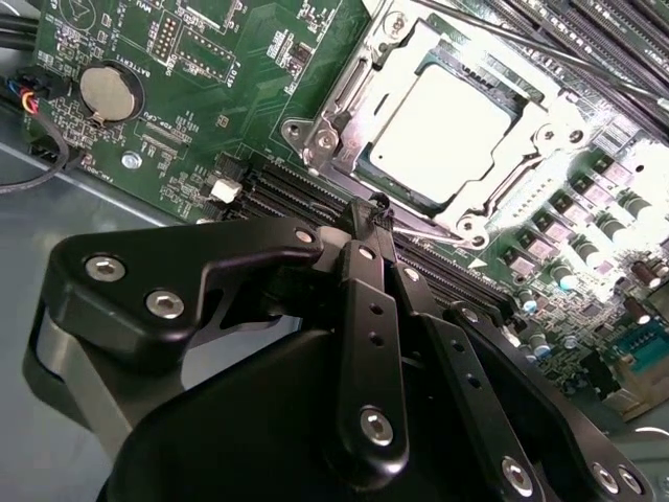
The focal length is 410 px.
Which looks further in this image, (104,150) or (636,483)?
(104,150)

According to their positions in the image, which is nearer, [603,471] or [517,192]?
[603,471]

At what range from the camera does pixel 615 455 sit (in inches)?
3.34

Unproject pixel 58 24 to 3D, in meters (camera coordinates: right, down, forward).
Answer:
(-0.098, -0.080, 0.146)

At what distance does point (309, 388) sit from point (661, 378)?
20.9 centimetres

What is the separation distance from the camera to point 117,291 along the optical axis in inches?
2.70

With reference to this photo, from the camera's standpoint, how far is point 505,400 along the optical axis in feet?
0.325

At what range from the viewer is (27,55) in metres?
0.166

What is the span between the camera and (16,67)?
0.170 metres

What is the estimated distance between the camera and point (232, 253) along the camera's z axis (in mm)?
91

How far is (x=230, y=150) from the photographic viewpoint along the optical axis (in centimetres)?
16.8

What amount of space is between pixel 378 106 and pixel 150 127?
0.091 metres

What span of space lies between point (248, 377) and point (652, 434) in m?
0.211

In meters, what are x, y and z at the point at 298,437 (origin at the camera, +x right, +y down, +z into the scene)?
(-0.005, 0.030, 0.065)

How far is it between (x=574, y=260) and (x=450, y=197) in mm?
72

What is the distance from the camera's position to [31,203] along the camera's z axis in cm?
15.2

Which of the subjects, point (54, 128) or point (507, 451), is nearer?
point (507, 451)

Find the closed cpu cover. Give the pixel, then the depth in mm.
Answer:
(350, 88), 146 mm
